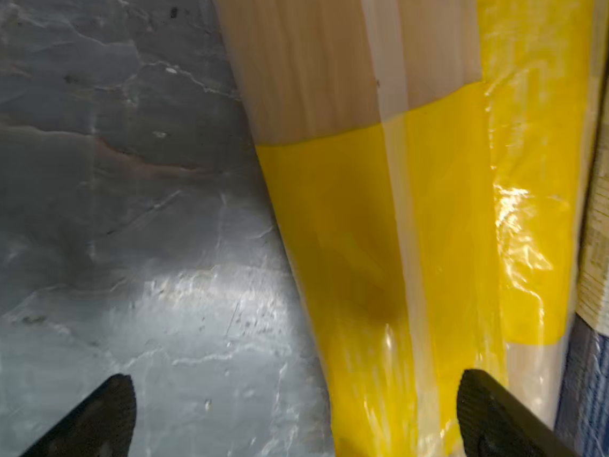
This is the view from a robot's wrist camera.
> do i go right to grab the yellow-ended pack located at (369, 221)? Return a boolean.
true
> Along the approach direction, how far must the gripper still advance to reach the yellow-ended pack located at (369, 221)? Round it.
1 in from the fingertips.
